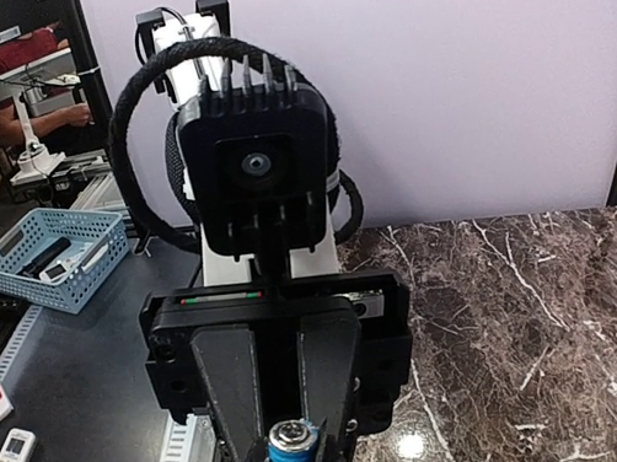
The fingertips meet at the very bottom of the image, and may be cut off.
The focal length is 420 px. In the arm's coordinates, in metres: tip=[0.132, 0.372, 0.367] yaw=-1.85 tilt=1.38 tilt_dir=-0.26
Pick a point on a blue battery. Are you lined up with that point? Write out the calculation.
Blue battery: at (291, 438)
Spot straight below the gripper: (293, 453)
Gap right in the picture ≈ 0.001 m
Gap up in the picture ≈ -0.004 m
Picture right, in the arm's axes = (cos(yaw), sin(yaw)) = (cos(-1.85), sin(-1.85)) = (-0.276, -0.961)
Picture up, in the arm's axes = (-sin(yaw), cos(yaw)) = (0.961, -0.276)
Move = gap right × picture right + gap up × picture up = 0.001 × (-0.276, -0.961) + (-0.004) × (0.961, -0.276) = (-0.004, 0.000) m
Goal = tip + move = (0.132, 0.372) + (-0.004, 0.000) = (0.128, 0.372) m
Length of the move = √((-0.004)² + 0.000²) = 0.004 m
Lined up (within 0.02 m)? 0.004 < 0.02, so yes
